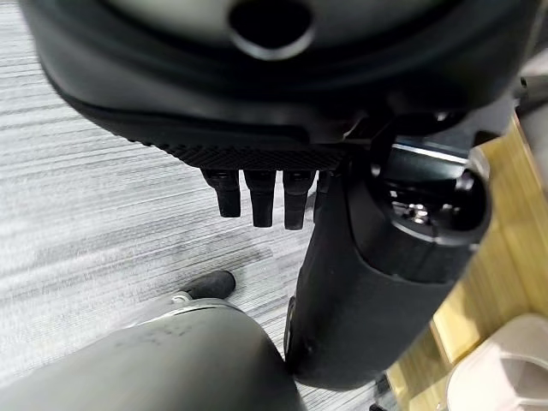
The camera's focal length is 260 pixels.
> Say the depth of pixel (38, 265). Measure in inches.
18.1 inches or so.
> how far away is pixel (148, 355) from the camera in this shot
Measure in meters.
0.080 meters, roughly.
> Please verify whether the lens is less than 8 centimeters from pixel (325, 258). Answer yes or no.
yes
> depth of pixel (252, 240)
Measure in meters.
Close to 0.568 meters.
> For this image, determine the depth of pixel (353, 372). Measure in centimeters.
It's about 7.5 centimeters away.
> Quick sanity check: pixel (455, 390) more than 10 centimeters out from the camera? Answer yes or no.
yes
